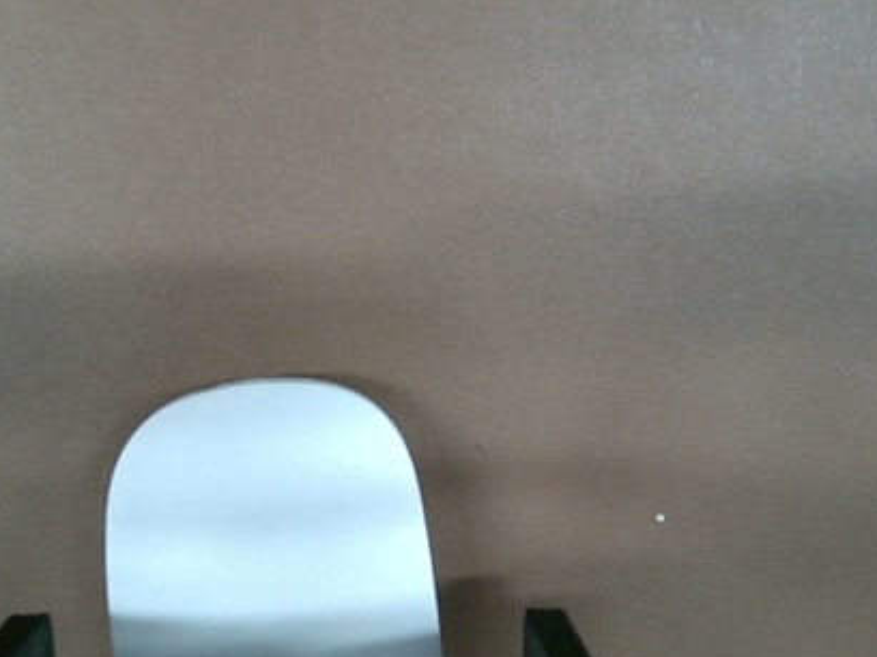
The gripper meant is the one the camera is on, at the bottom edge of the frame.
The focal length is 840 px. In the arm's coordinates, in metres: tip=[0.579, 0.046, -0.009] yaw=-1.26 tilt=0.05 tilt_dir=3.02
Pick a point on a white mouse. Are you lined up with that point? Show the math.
White mouse: at (278, 608)
Where the gripper would land: (291, 630)
Offset right in the image ≈ -0.002 m
Offset up in the image ≈ 0.011 m
Image right, in the arm's axes = (cos(yaw), sin(yaw)) = (cos(-1.26), sin(-1.26)) = (0.306, -0.952)
Image up, in the arm's axes = (-sin(yaw), cos(yaw)) = (0.952, 0.306)
Move = offset right · image right + offset up · image up = -0.002 · (0.306, -0.952) + 0.011 · (0.952, 0.306) = (0.010, 0.005) m
Goal = tip + move = (0.579, 0.046) + (0.010, 0.005) = (0.589, 0.051) m
Distance to move = √(0.010² + 0.005²) = 0.011 m
Lined up (within 0.02 m)? 0.011 < 0.02, so yes
